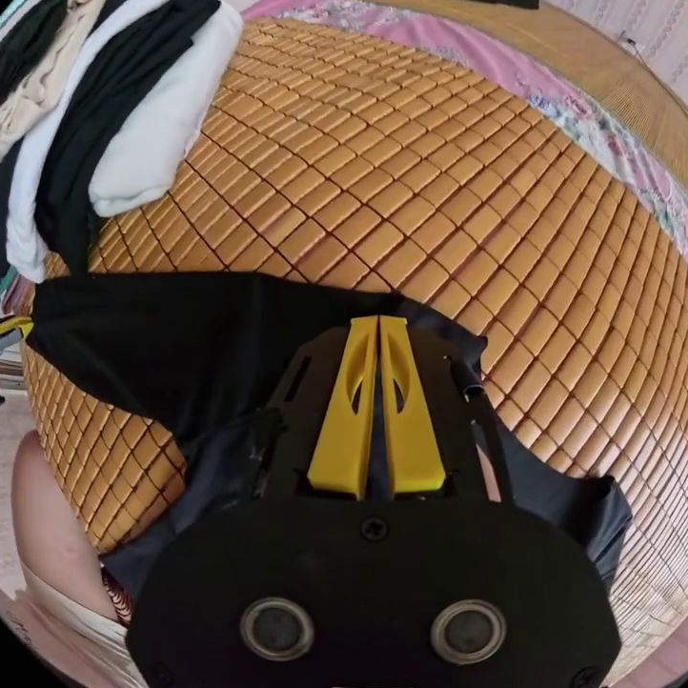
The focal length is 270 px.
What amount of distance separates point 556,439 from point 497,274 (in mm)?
151

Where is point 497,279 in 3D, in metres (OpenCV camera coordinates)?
(0.126, -0.052, 0.193)

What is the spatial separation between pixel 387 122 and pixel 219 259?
8.74 inches

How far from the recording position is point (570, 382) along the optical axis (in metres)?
0.175

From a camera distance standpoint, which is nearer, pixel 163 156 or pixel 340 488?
pixel 340 488

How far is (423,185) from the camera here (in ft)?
0.678

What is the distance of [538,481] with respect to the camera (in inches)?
6.73

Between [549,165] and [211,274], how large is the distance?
374 mm

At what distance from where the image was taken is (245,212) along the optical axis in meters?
0.224

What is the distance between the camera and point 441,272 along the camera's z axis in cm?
19.8

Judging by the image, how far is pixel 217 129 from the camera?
0.250 meters

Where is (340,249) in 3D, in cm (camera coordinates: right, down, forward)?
(-0.4, -7.6, 20.8)

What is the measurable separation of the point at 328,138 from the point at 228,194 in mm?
117

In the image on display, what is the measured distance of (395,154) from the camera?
21.4 cm

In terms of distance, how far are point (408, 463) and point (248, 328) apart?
178 millimetres

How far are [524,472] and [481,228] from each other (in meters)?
0.211

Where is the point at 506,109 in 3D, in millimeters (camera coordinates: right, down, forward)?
(193, -286, 206)

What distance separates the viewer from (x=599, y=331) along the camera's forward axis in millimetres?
173

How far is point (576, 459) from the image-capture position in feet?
0.548

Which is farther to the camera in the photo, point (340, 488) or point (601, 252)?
point (601, 252)

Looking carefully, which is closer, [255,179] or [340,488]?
[340,488]
